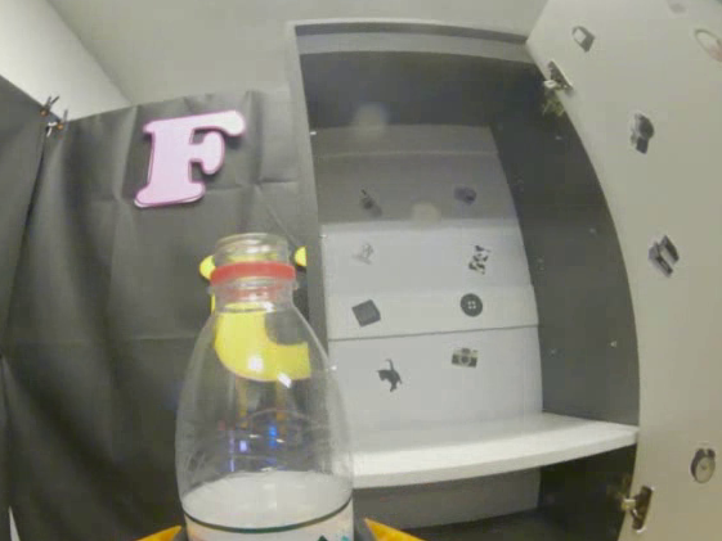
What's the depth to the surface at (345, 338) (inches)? 26.6 inches
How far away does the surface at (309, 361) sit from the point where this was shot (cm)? 12.1 centimeters
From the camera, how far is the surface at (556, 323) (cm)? 63.5 centimeters
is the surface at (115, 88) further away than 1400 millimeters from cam Yes
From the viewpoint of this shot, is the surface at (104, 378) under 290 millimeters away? No
